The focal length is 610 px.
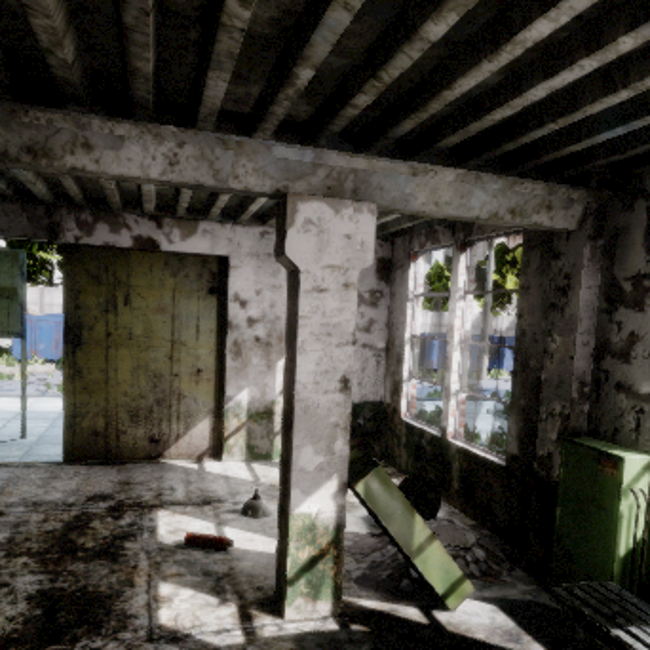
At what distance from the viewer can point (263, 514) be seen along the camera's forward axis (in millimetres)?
8498

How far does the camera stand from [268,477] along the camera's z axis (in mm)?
10587

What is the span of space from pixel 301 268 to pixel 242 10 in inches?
93.2

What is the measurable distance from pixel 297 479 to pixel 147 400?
263 inches

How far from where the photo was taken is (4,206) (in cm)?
1061

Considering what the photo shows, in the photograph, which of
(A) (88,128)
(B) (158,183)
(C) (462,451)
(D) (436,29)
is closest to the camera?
(D) (436,29)

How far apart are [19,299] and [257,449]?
18.7 ft

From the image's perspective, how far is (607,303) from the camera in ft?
20.5

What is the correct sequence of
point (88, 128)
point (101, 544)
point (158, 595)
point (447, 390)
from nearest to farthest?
1. point (88, 128)
2. point (158, 595)
3. point (101, 544)
4. point (447, 390)

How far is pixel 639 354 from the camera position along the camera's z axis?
18.9ft

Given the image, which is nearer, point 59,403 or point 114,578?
point 114,578

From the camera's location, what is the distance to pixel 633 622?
345 centimetres

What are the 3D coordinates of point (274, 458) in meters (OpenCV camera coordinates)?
(-0.96, 2.68, 11.86)

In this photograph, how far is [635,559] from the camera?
17.9 ft

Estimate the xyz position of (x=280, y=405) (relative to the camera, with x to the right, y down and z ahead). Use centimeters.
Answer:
(-84, 163, 1186)

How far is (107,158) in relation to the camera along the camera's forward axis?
5.19m

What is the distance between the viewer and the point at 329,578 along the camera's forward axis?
566 cm

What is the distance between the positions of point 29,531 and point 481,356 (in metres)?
27.4

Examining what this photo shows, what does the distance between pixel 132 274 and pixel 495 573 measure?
8.09 metres

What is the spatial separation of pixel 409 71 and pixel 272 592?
5.01 meters

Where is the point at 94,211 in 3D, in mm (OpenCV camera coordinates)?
(-3918, -1872, 10956)

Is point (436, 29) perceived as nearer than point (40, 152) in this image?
Yes

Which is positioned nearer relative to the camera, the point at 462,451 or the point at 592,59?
the point at 592,59
